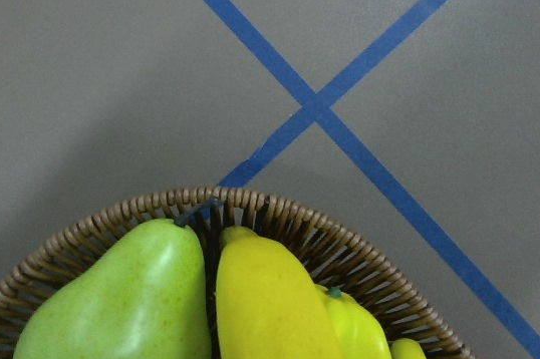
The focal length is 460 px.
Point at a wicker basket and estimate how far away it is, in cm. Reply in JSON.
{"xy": [338, 258], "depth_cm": 20.9}
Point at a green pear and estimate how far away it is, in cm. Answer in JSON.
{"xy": [126, 324], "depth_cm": 16.4}
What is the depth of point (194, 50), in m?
0.241
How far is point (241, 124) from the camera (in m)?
0.240
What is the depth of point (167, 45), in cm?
24.1
